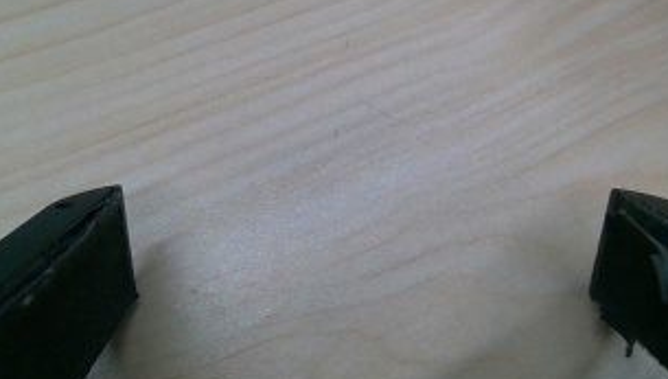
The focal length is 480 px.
Q1. how far between the point at 395,47 and the point at 255,268
Give it in centimetres. Just the number.
A1. 7.2

Q2. If I'm looking through this camera, how far away is the point at 255,268 in centimetres? Just the number.
A2. 10.5

Q3. The point at 423,169 is how far from the point at 406,110 in centimetres? Just the number.
A3. 1.7

Q4. Estimate the camera's range to the point at 406,110. Give it in centimetres. Just the number.
A4. 12.3

Q5. Is the point at 513,25 nearer the camera than the point at 428,281, or is it the reverse?
A5. point at 428,281

